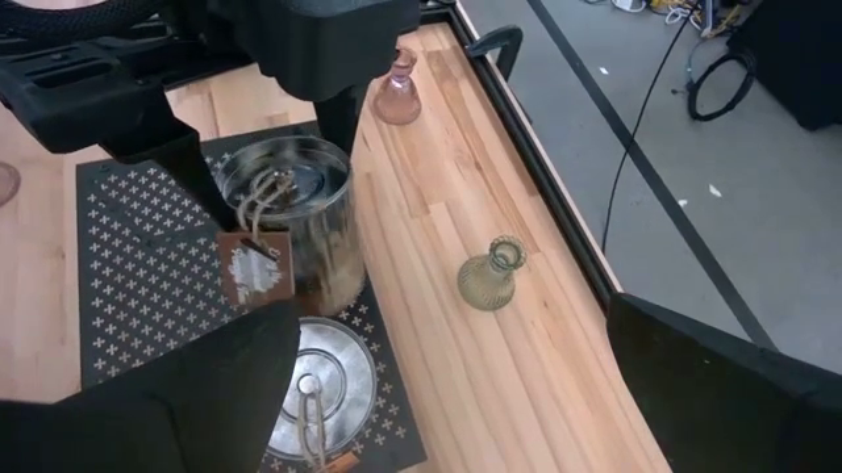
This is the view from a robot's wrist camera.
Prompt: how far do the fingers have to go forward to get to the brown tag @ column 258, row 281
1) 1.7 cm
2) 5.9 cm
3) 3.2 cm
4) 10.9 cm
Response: 4

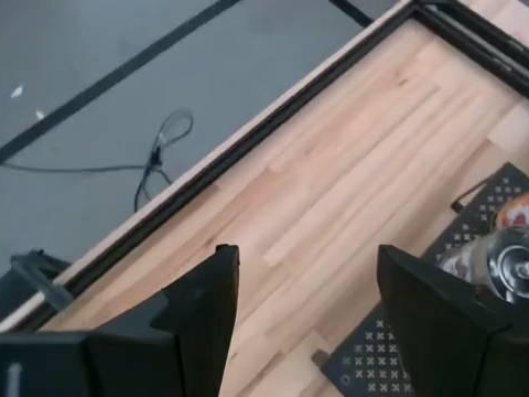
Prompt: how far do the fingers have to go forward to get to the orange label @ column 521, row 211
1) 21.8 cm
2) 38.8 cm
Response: 1

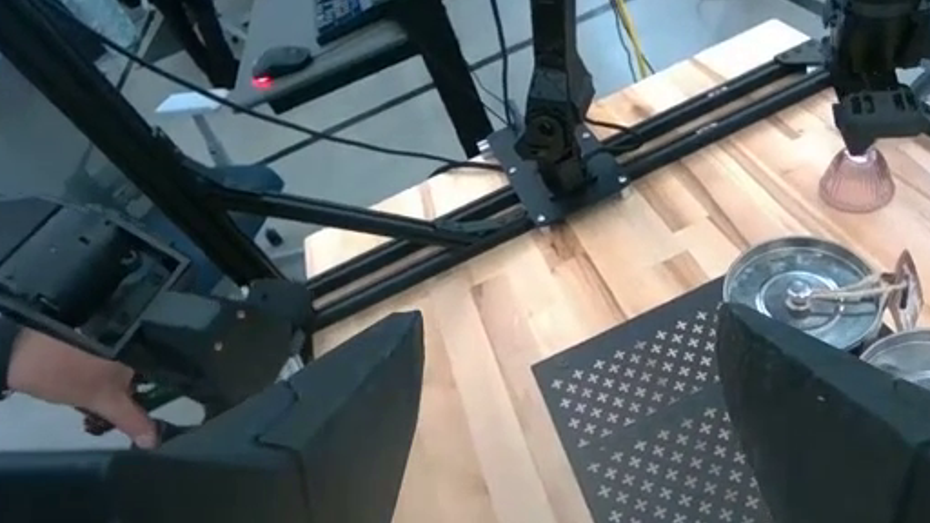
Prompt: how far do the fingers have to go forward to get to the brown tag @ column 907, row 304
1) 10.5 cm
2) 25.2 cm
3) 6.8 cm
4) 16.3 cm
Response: 4

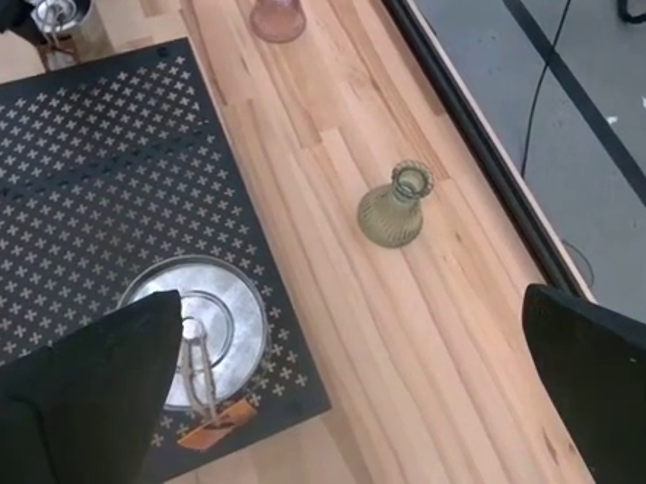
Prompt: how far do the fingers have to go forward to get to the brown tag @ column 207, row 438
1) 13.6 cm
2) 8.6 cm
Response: 2

